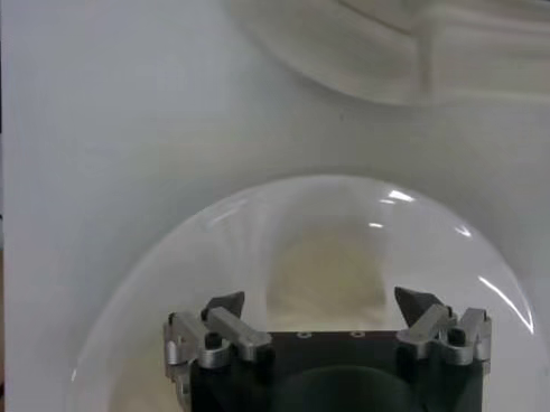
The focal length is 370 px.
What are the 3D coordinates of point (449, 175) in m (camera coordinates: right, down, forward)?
(0.130, -0.023, 0.265)

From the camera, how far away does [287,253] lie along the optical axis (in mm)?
239

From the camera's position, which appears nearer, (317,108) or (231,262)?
(231,262)

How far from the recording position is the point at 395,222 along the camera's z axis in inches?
9.46

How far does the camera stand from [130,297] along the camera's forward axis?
0.223 m

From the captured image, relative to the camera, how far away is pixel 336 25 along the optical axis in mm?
253

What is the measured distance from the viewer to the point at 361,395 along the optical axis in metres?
0.122

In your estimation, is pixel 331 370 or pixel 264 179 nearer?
pixel 331 370

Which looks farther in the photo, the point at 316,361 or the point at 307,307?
the point at 307,307

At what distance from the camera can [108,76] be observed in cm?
24.9

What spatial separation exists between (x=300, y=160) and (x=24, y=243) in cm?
18.3

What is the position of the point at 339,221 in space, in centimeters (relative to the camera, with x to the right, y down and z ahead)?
(4.3, 1.0, 23.8)

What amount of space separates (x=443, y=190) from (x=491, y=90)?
5.56 inches

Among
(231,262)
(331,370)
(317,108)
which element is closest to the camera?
(331,370)

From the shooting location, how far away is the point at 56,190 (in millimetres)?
244

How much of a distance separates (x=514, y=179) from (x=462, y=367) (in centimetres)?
19.0

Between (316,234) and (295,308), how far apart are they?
0.168 feet

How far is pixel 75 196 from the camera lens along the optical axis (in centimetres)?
24.4

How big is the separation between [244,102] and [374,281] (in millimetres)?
151

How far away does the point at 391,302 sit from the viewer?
24.8 cm

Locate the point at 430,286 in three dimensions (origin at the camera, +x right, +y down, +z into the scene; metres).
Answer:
(0.109, 0.056, 0.249)

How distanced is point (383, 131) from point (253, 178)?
0.100 m

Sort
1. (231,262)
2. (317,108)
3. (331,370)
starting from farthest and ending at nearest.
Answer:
(317,108) > (231,262) > (331,370)
